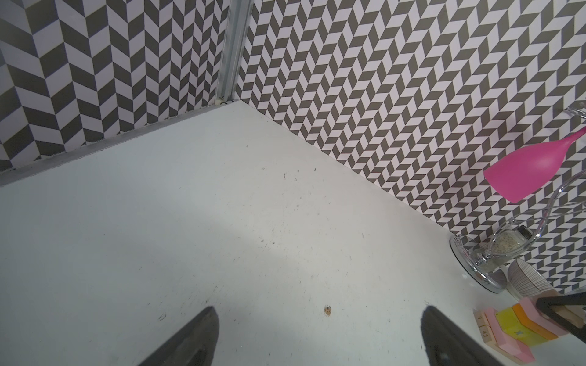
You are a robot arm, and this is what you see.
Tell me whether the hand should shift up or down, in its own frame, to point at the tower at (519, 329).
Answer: Down
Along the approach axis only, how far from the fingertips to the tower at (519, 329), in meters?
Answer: Approximately 0.143 meters
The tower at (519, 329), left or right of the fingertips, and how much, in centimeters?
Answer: 33.1 centimeters right
